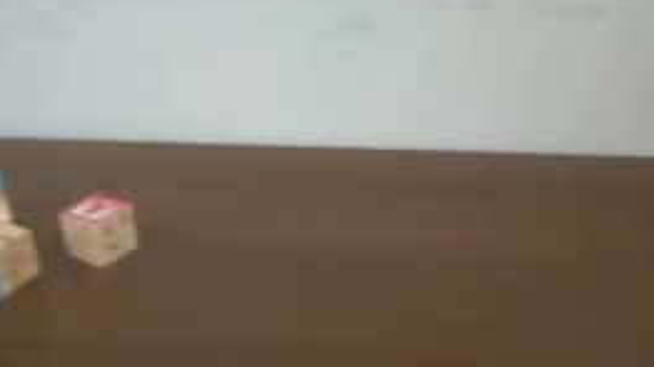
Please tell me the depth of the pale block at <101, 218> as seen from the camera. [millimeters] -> It's 485 mm away.
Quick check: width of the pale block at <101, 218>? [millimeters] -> It measures about 42 mm.
